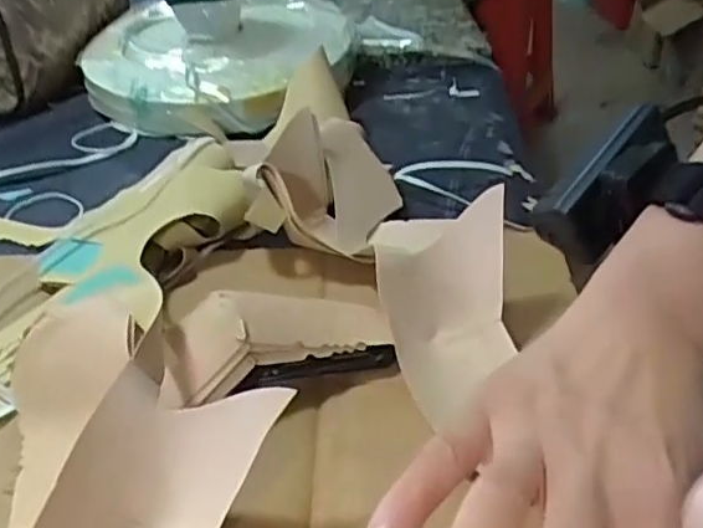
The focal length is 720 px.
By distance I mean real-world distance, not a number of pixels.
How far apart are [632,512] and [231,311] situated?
203 millimetres

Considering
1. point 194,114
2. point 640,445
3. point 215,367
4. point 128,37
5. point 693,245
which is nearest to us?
point 640,445

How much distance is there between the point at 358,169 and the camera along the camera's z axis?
483 millimetres

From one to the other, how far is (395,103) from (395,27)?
0.135m

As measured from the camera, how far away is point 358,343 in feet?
1.176

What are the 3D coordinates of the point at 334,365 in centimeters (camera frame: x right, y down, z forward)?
(-0.8, 5.1, 36.0)

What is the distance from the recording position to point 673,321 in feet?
0.832

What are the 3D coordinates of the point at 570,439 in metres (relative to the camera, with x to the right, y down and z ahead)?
(0.067, 0.053, 0.215)

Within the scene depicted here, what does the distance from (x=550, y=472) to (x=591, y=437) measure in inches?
0.76

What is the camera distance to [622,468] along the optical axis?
8.16 inches

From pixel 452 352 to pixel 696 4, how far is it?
228.1 cm

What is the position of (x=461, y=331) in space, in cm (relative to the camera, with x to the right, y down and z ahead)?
(5.7, 3.5, 37.1)

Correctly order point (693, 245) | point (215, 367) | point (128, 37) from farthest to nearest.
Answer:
1. point (128, 37)
2. point (215, 367)
3. point (693, 245)

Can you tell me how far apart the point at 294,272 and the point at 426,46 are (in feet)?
1.176

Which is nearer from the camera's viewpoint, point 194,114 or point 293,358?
point 293,358

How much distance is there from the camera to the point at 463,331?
1.214ft

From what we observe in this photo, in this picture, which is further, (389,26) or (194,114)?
(389,26)

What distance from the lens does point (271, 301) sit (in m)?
0.359

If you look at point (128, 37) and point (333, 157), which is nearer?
point (333, 157)

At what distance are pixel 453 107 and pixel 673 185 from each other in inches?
14.75

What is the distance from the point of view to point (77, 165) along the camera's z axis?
0.559m

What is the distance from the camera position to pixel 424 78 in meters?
0.672

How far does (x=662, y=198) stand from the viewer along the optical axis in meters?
0.276
